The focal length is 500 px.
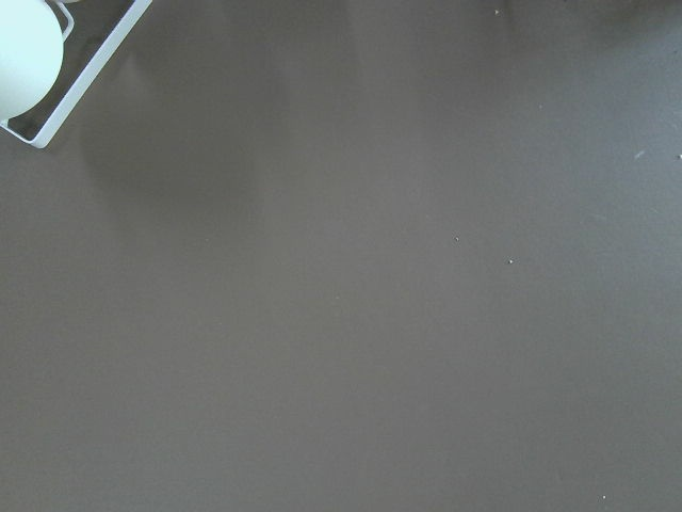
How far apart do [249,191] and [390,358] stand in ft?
0.499

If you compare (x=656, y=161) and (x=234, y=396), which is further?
(x=656, y=161)

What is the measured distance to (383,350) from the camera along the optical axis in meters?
0.345

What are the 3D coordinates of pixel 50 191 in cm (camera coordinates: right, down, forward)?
(-19.7, -4.6, 33.5)

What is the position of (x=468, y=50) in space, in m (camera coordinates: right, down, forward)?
(0.092, -0.151, 0.358)

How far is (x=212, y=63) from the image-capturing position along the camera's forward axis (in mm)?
346

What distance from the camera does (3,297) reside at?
330 millimetres

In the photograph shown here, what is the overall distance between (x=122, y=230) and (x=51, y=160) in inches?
2.66

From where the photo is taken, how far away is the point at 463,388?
1.141 ft

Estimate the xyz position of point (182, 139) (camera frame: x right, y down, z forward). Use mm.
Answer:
(-110, -83, 343)

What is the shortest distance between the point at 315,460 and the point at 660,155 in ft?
1.090

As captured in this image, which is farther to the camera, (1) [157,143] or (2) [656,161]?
(2) [656,161]

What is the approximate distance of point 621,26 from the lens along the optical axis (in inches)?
14.45

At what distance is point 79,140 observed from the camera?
0.338 meters

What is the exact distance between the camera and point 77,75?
33.9 centimetres

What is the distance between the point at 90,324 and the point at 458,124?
0.291 meters

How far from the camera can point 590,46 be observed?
1.197 ft

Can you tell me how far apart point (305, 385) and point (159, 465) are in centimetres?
11.1

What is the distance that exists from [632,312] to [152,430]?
347mm

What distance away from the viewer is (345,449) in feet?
1.118
